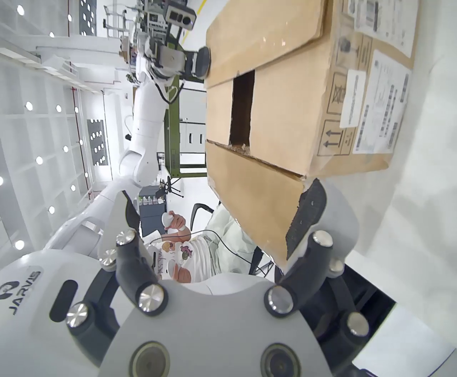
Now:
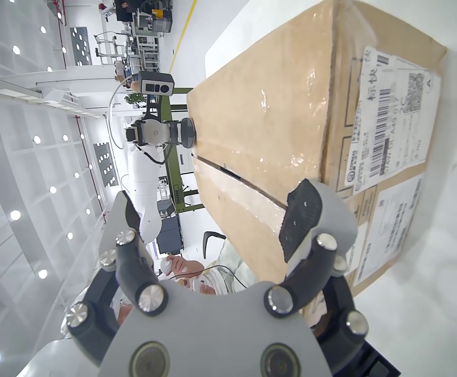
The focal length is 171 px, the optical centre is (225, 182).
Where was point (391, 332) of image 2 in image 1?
[373, 246]
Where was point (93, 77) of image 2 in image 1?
[96, 49]
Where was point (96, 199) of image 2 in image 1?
[83, 176]
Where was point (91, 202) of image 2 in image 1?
[77, 178]
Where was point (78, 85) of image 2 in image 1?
[80, 55]
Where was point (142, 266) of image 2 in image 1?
on the gripper
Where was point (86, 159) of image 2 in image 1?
[77, 134]
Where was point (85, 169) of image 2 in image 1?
[75, 144]
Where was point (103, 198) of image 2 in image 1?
[90, 176]
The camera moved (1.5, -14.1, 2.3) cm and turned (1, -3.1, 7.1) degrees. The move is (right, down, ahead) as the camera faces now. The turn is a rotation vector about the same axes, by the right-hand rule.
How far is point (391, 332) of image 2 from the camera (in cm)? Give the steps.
Same point in image 1: (373, 246)
Lens distortion: too large to triangulate
Estimated depth ~ 20.8 cm
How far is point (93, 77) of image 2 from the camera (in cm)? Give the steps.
Same point in image 1: (96, 49)
Lens distortion: too large to triangulate
Estimated depth ~ 495.0 cm
